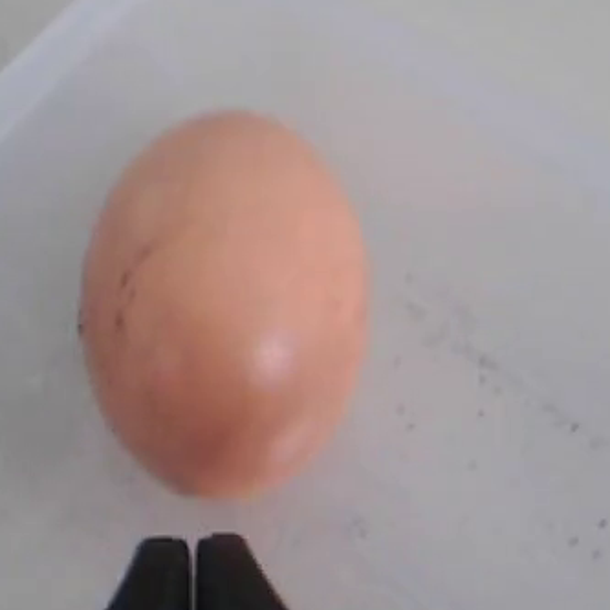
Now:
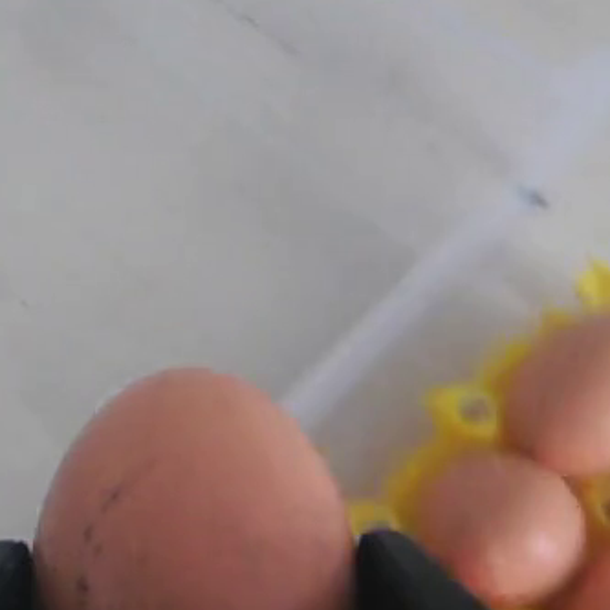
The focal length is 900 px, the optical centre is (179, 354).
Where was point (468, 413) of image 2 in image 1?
out of view
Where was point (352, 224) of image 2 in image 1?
out of view
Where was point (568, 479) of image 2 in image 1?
out of view
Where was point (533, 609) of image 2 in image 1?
out of view
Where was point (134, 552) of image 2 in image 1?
moved
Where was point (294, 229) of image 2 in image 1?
out of view
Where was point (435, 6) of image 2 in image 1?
out of view
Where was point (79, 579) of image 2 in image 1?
moved
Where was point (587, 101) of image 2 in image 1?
out of view
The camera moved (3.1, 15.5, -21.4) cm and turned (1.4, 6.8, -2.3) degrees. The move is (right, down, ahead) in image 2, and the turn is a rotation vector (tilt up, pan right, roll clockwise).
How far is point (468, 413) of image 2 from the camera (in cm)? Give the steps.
Same point in image 1: out of view, so can't triangulate
Depth ≈ 27.0 cm
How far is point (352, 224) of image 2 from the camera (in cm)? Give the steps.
Same point in image 1: out of view, so can't triangulate
Depth ≈ 34.1 cm
